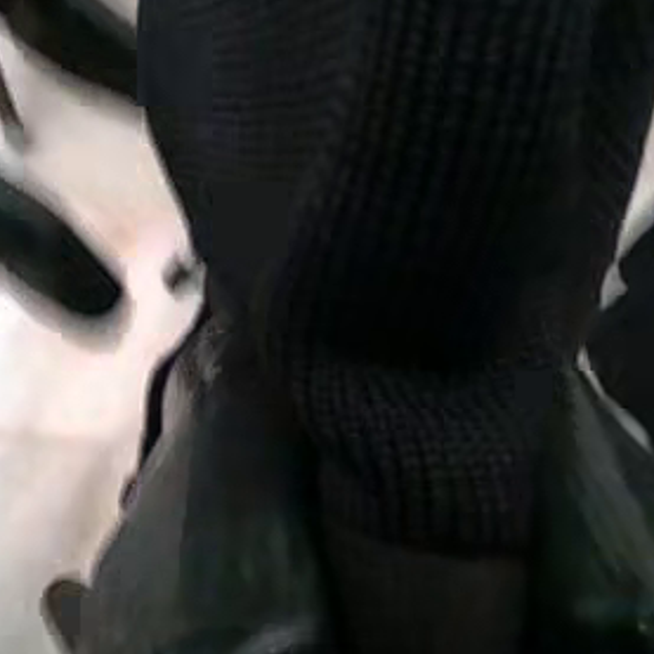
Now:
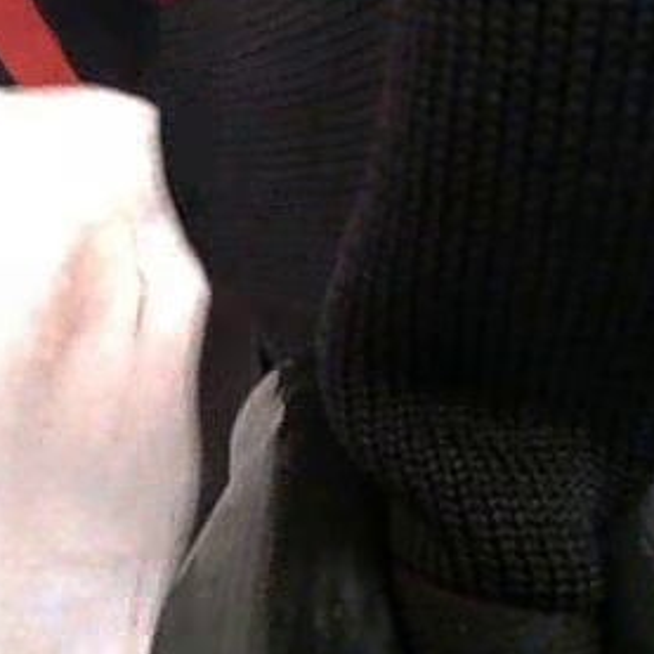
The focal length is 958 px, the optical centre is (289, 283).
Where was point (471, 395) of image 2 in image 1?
on the gripper
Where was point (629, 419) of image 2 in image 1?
on the gripper
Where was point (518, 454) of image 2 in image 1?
on the gripper
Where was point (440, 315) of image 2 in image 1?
on the gripper
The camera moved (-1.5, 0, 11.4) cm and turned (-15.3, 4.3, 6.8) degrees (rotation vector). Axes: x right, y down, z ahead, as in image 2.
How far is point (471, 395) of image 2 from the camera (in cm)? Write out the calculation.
Match in image 1: it moves with the camera, so can't triangulate
Depth by eye ≈ 6.1 cm
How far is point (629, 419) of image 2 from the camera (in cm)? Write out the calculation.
Match in image 1: it moves with the camera, so can't triangulate
Depth by eye ≈ 6.0 cm
